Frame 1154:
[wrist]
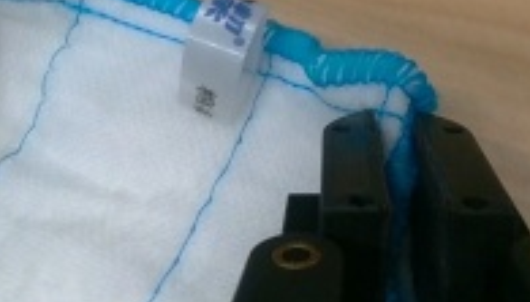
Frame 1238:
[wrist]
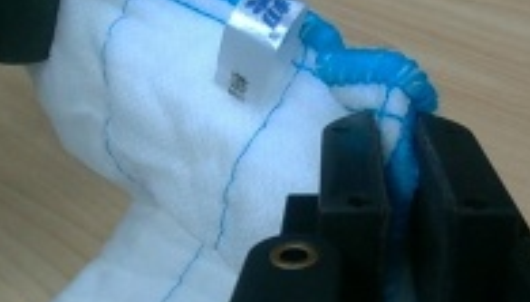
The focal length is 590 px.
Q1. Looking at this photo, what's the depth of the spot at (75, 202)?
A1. It's roughly 26.2 cm from the lens.

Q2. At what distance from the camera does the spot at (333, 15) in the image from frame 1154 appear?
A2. Around 14.0 cm.

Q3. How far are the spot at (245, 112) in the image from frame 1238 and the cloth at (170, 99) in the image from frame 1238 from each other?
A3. It's about 3.1 cm.

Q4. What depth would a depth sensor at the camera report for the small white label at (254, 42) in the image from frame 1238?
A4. The camera is 10.0 cm from the small white label at (254, 42) in the image from frame 1238.

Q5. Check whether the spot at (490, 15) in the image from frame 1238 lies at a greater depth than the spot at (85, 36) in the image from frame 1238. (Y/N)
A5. Y.

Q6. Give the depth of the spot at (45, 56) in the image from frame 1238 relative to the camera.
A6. Its depth is about 15.6 cm.

